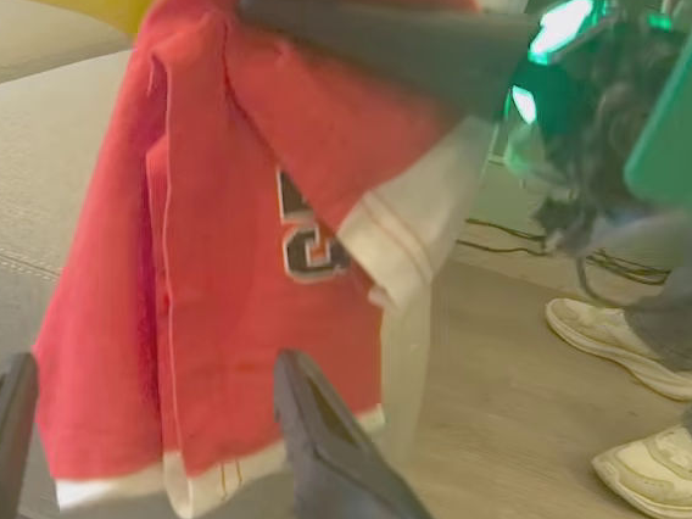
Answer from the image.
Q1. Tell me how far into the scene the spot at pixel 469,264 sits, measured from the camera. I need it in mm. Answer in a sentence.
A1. Along the camera's viewing axis, the spot at pixel 469,264 is 1491 mm out.

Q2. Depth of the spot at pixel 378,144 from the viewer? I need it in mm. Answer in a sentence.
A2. The distance from the camera to the spot at pixel 378,144 is 183 mm.

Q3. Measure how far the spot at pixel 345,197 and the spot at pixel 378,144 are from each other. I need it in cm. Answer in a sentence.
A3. The spot at pixel 345,197 and the spot at pixel 378,144 sit about 1.8 cm from each other.

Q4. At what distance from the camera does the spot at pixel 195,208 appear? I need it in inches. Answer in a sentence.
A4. The distance between the lens and the spot at pixel 195,208 is 6.7 in.

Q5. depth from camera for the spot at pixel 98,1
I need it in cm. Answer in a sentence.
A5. The distance from the camera to the spot at pixel 98,1 is 131.3 cm.

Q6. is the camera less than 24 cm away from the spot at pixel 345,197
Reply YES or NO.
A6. YES

